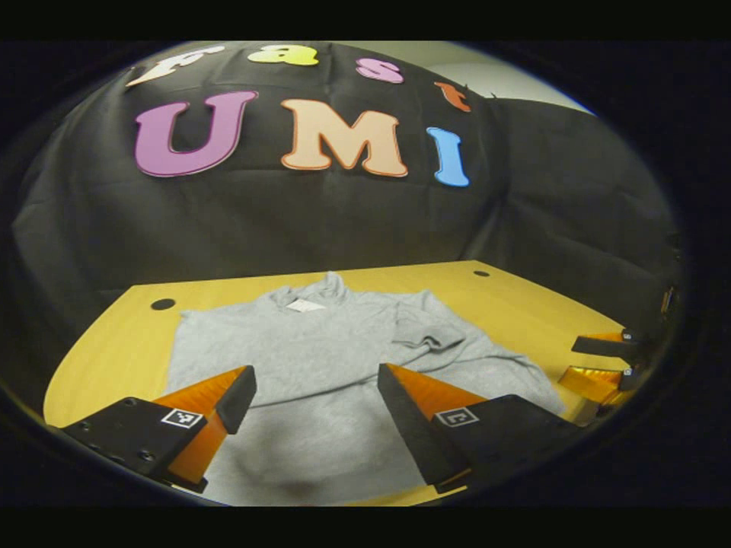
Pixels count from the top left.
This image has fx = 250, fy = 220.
The distance from the camera to the black cloth wall at [259, 221] exceeds that to the spot at [307, 403] by 315 millimetres.
The camera is separated from the spot at [189, 214] by 443 millimetres.
In this photo, of the spot at [346, 316] and the spot at [469, 336], the one closer to the camera is the spot at [469, 336].
The distance between the camera and the spot at [179, 137] comes out to 353 millimetres.
